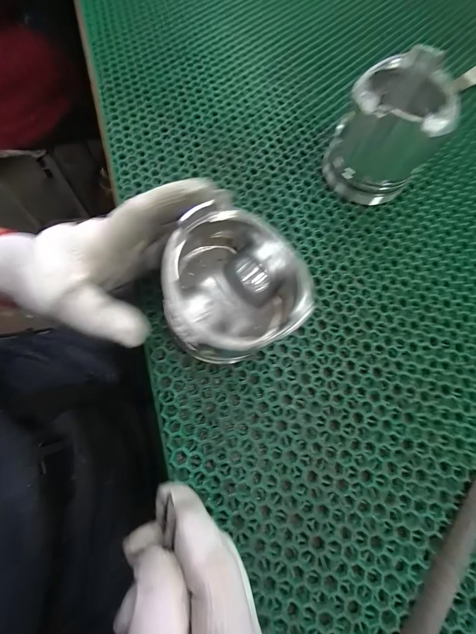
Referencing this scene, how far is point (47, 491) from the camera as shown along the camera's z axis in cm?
22.1

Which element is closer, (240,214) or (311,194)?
(240,214)

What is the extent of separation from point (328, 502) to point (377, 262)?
0.218 m

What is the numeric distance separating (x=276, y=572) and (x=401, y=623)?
0.089m

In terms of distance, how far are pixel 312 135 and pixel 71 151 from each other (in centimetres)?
71.0

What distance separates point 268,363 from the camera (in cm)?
23.2

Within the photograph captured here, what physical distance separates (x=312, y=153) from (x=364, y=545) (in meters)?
0.370

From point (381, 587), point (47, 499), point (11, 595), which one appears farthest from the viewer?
point (47, 499)

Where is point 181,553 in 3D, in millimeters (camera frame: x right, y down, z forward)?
(-25, 104, 117)

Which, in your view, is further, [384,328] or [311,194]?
[311,194]

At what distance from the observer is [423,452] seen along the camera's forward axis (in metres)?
0.215

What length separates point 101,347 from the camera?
0.385 metres

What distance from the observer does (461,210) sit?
287 millimetres

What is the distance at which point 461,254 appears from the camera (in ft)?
0.894

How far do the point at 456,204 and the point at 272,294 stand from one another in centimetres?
25.2

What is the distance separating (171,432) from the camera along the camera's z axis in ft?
0.696

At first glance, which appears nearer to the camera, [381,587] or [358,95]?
[381,587]

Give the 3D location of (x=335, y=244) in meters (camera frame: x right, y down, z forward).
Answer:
(0.099, -0.074, 0.269)

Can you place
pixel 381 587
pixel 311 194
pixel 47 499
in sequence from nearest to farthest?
pixel 381 587 < pixel 47 499 < pixel 311 194

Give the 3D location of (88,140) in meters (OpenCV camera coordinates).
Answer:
(-0.385, -0.456, 0.684)

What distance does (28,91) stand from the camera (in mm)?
514

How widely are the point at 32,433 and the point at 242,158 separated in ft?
1.112

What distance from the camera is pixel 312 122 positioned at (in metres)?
0.316
